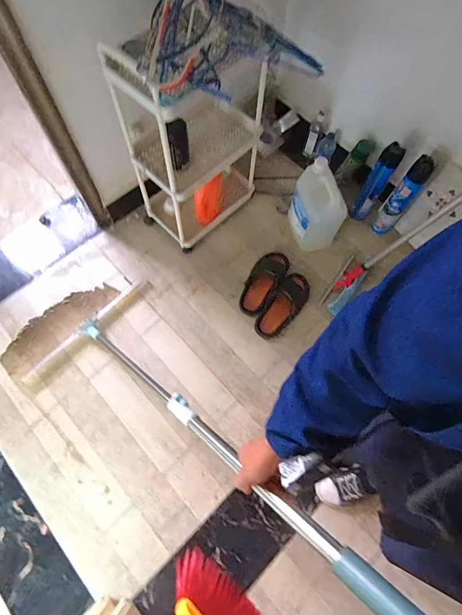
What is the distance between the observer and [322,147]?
134.7cm

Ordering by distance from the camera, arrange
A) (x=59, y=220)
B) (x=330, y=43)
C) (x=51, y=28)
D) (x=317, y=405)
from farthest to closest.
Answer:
(x=59, y=220), (x=330, y=43), (x=51, y=28), (x=317, y=405)

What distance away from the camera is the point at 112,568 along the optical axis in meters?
0.965

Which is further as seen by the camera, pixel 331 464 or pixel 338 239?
pixel 338 239

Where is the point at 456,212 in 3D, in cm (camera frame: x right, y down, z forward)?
(49.0, -20.7, 78.2)

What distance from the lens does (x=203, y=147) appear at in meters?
1.101

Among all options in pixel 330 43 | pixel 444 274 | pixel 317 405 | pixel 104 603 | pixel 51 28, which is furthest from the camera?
pixel 330 43

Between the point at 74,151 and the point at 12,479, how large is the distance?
925 millimetres

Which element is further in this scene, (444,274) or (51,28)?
(51,28)

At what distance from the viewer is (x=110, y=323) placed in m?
1.173

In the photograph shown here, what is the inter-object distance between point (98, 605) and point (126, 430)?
1.310ft

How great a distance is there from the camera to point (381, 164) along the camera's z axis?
1.072 metres

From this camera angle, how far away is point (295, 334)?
3.865ft

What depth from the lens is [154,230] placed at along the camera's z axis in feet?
4.126

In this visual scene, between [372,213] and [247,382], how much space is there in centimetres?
74.8

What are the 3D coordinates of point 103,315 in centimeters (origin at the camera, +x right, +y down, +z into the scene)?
(-41.4, 2.4, 118.0)

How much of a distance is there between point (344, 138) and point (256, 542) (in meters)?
1.320

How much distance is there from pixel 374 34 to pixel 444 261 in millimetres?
1017

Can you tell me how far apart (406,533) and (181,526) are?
2.121ft

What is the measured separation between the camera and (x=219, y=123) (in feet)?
3.630

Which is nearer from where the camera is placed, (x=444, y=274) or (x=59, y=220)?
(x=444, y=274)

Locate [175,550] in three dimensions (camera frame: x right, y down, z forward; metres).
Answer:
(-0.145, 0.634, 0.988)

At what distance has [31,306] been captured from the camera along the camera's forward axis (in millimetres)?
1191
